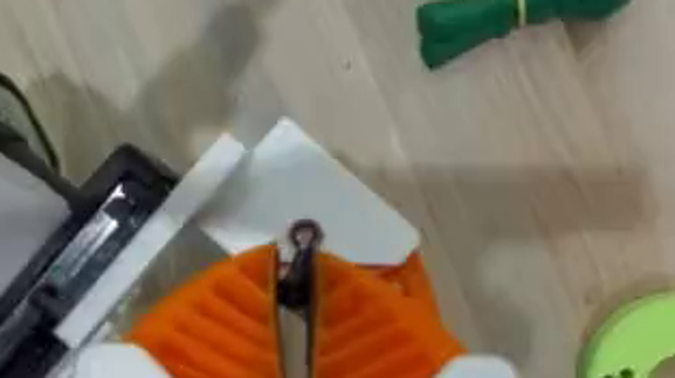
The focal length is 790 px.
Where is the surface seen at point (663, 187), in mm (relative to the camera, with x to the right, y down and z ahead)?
(155, 0, 391)

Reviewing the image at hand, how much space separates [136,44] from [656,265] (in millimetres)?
279

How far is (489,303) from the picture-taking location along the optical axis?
0.40 metres

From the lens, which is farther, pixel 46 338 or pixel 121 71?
pixel 121 71

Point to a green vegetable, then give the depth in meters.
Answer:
(527,1), 0.372 meters

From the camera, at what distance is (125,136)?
40.0cm

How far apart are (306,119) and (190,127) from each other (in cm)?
5.9

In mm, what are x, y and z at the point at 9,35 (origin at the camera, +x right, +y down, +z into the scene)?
(-170, -80, 401)

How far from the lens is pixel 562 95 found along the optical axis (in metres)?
0.39

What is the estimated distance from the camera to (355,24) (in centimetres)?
39.4

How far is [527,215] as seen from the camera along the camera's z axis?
394mm

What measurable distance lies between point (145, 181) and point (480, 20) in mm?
218

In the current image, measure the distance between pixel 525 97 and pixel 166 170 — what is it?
0.23 metres

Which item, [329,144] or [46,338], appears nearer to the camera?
[46,338]

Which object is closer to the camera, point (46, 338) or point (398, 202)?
point (46, 338)

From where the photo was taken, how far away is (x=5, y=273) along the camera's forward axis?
0.641ft

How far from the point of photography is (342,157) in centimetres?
39.6

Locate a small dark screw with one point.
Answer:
(302, 237)

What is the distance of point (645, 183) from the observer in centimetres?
39.1
